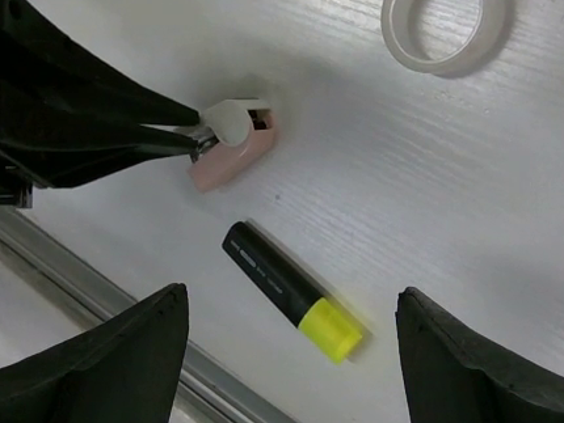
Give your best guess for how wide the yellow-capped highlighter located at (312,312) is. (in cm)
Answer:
2.7 cm
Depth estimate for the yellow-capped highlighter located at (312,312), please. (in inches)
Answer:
11.7 in
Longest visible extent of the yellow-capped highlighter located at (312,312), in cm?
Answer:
10.4 cm
